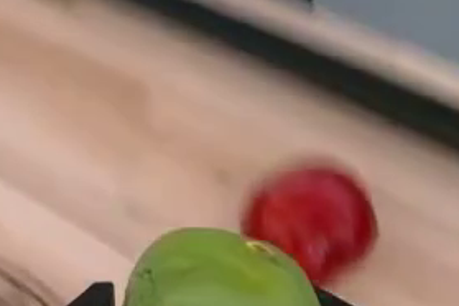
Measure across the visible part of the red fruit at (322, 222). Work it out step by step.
Actual span ≈ 5.7 cm
Endpoints: (266, 181), (366, 254)
Apparent span = √((366 − 266)² + (254 − 181)²) = 124 px
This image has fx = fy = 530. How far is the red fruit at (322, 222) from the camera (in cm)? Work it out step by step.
Depth = focal length × actual span ÷ apparent span = 530 × 5.7 ÷ 124 = 24.4 cm
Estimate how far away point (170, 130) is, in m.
0.331
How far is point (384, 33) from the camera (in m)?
0.298
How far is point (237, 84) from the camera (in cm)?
32.4
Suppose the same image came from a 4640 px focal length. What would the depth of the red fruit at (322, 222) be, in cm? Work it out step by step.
Depth = focal length × actual span ÷ apparent span = 4640 × 5.7 ÷ 124 = 213.3 cm
